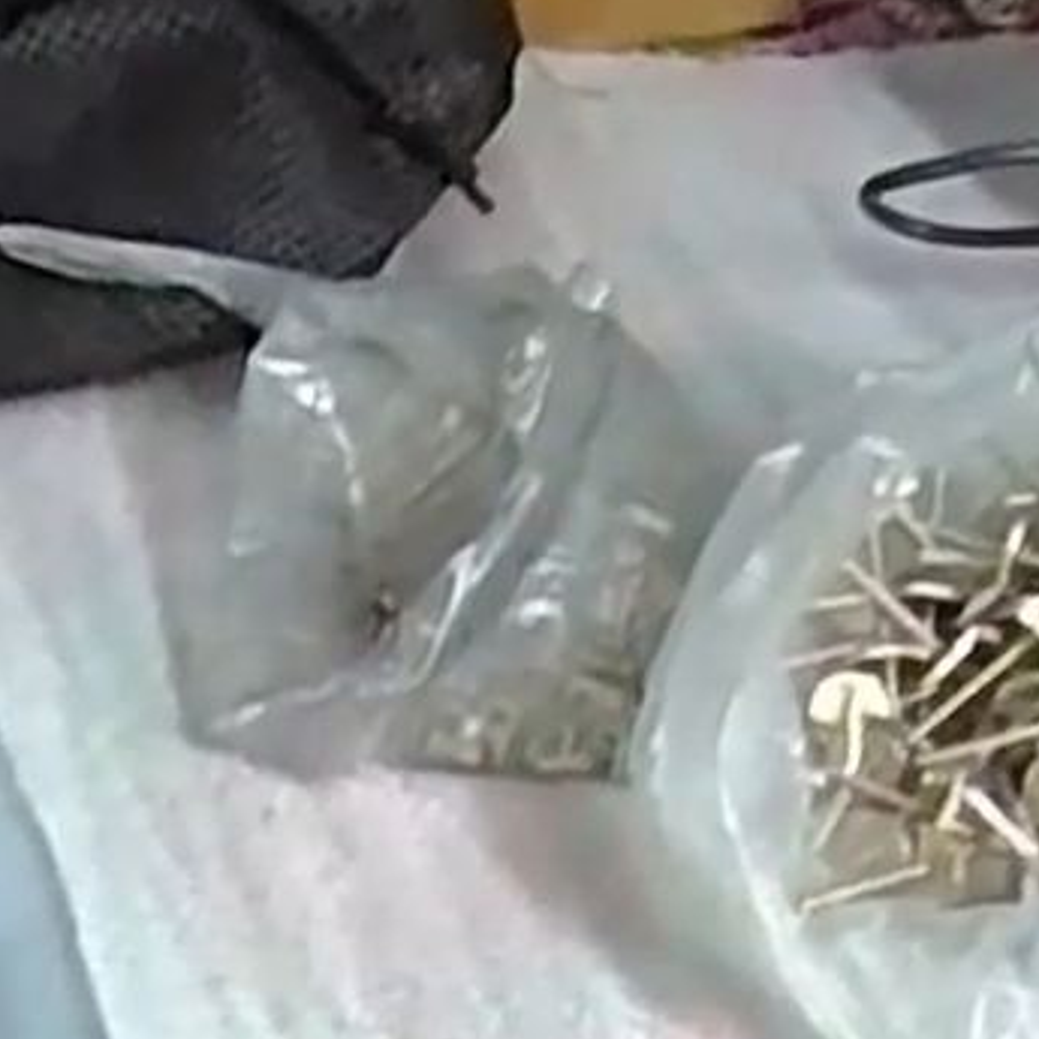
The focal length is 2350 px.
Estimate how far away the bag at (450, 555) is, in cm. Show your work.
Edge pixels: (171, 595), (682, 595)
Physical size ≈ 10.1 cm
Apparent size = 682 - 171 = 511 px
Depth = focal length · physical size / apparent size = 2350 · 10.1 / 511 = 46.4 cm
